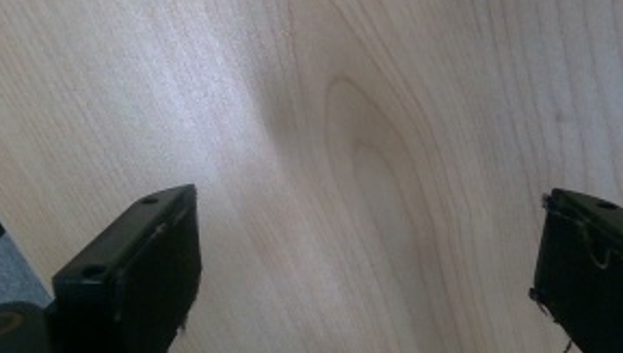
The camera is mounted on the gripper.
For this image, determine the depth of the spot at pixel (303, 31). Roughly is fine. Say it as you would aloud.
Answer:
fourteen centimetres
Checking: how far is the spot at pixel (152, 76) from my camera right now? Roughly is fine. Say it as you would aloud.
Answer:
fourteen centimetres
Estimate how far the spot at pixel (388, 254) lies from the spot at pixel (347, 107) in the physical scene. Roughly is fine. Say it as you would aloud.
Answer:
five centimetres
